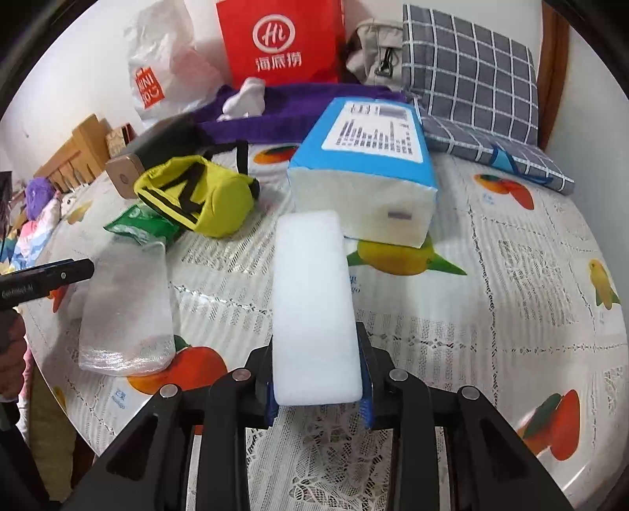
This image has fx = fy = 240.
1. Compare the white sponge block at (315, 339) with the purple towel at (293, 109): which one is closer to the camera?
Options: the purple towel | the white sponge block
the white sponge block
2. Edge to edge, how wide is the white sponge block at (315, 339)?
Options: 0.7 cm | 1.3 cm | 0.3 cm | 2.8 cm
2.8 cm
